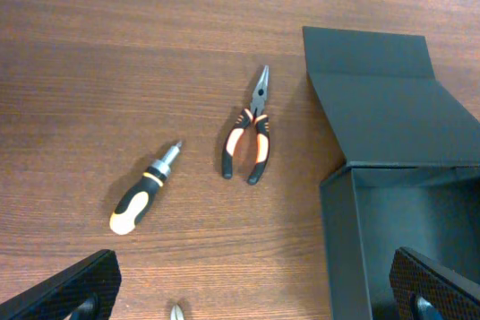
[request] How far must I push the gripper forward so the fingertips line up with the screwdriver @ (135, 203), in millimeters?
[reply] In the gripper's forward direction, the gap from the tips to the screwdriver @ (135, 203) measures 175 millimeters.
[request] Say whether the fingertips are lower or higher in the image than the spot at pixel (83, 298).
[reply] In the image, the fingertips appear higher than the spot at pixel (83, 298).
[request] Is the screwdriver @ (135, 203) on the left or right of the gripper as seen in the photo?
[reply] In this image, the screwdriver @ (135, 203) sits on the gripper's left.
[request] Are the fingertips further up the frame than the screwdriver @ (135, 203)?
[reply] No.
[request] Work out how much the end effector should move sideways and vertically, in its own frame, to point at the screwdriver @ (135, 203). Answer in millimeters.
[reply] The in-plane displacement from the gripper axis to the screwdriver @ (135, 203) amounts to 122 millimeters to the left and 95 millimeters down.
